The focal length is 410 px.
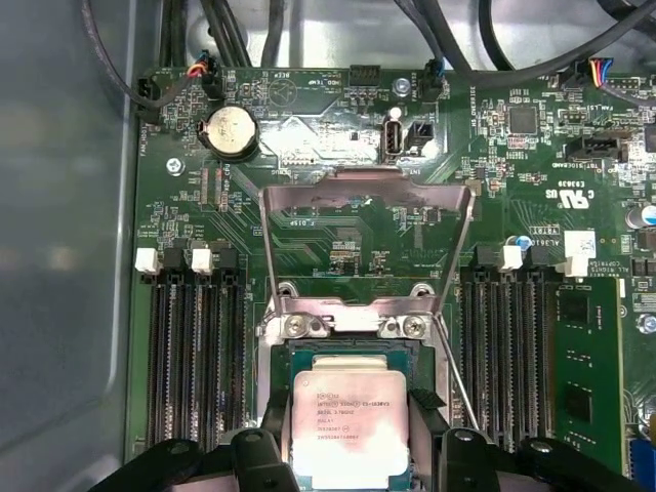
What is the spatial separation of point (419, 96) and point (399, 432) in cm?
13.6

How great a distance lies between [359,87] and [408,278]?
0.083 m

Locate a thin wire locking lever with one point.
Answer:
[460,385]

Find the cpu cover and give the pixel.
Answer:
(369, 182)

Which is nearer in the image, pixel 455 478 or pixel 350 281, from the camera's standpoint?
pixel 455 478

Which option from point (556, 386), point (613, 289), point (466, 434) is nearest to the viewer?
point (466, 434)

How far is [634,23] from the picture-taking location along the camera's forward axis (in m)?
0.160

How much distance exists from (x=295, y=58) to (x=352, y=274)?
0.105 metres

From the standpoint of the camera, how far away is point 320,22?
190 millimetres

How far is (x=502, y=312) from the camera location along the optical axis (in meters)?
0.162

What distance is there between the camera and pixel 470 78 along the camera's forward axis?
0.519 ft

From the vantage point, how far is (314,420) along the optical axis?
6.06 inches

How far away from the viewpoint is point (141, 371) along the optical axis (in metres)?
0.160

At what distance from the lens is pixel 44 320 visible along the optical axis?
0.117m

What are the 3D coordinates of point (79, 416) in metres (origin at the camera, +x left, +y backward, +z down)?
(0.082, -0.134, 0.056)

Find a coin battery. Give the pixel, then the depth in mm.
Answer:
(231, 131), 164 mm

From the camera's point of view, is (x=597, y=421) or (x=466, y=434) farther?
(x=597, y=421)

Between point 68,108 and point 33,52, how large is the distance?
18mm

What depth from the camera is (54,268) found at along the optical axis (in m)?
0.122

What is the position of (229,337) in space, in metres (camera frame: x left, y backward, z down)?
(0.038, -0.162, 0.035)
